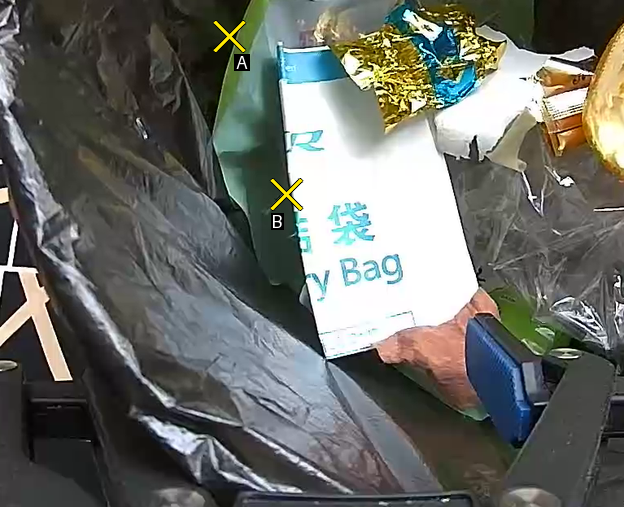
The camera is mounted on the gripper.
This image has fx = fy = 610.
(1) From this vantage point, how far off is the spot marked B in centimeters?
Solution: About 22.3 cm.
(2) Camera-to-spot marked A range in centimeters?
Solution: About 19.5 cm.
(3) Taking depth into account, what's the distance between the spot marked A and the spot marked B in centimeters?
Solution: About 6.1 cm.
